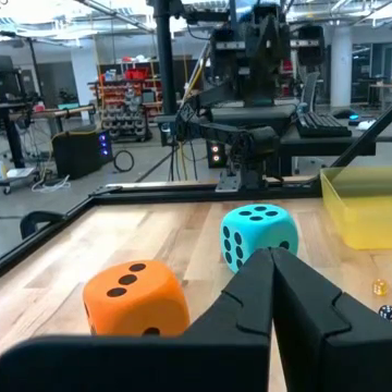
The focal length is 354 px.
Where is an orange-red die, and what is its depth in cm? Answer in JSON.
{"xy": [137, 296], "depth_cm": 30.2}
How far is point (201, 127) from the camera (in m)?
0.873
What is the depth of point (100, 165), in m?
4.763
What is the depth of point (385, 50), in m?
4.401
